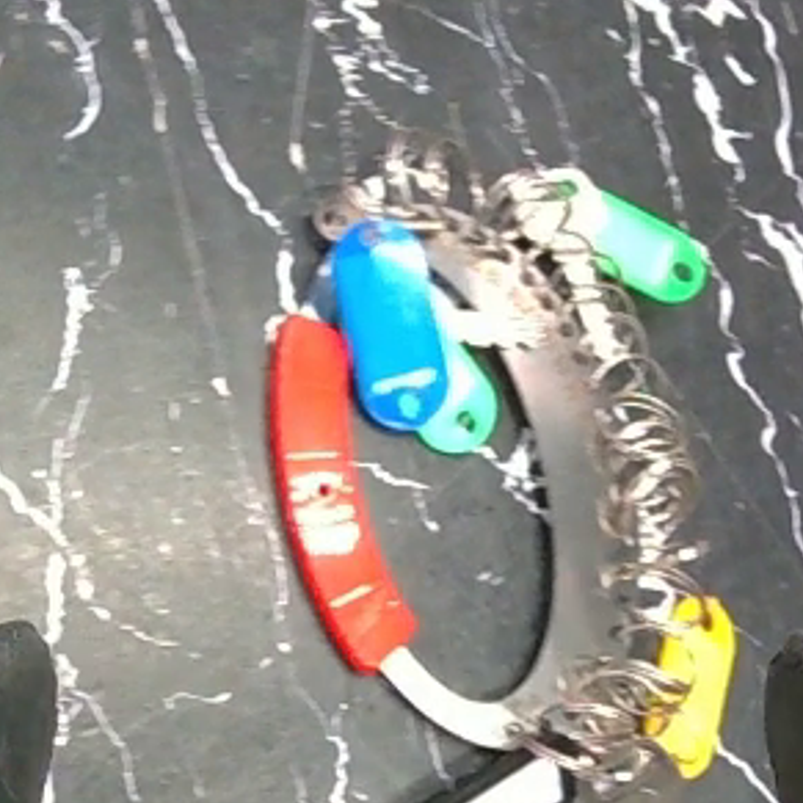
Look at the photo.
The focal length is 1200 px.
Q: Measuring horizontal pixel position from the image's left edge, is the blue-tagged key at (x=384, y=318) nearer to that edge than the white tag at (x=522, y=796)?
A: Yes
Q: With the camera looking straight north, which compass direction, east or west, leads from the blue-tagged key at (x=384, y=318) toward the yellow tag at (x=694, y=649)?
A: East
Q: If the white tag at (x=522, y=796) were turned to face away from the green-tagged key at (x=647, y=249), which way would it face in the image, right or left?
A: Left
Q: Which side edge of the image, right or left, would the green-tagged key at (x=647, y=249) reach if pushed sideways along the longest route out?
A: Left
